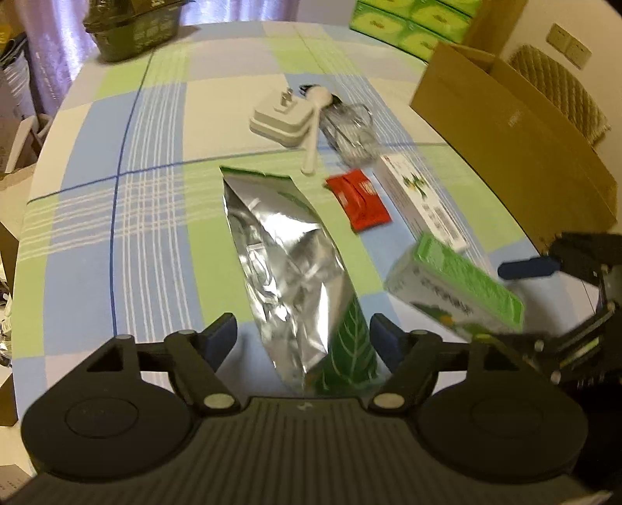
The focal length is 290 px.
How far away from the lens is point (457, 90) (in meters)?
0.317

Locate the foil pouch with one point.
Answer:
(287, 264)

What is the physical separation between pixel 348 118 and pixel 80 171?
0.317 m

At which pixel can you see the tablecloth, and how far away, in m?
(155, 155), 0.267 m

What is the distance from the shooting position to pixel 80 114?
279mm

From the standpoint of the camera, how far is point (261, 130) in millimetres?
300

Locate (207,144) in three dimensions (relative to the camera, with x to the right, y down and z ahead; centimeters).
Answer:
(-10.5, -11.2, 28.6)

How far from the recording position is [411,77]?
0.474 meters

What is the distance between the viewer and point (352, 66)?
17.34 inches

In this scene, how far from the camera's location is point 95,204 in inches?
8.91

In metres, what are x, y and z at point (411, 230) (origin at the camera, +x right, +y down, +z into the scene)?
(0.105, -0.018, 0.275)

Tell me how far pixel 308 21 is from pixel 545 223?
51.16 inches

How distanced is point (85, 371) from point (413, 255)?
198mm

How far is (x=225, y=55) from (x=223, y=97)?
0.455 ft

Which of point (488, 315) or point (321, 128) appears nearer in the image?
point (488, 315)

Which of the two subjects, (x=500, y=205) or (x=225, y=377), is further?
(x=500, y=205)

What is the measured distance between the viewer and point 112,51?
327mm

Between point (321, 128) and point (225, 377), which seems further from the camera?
point (321, 128)

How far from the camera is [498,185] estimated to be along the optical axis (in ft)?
1.083
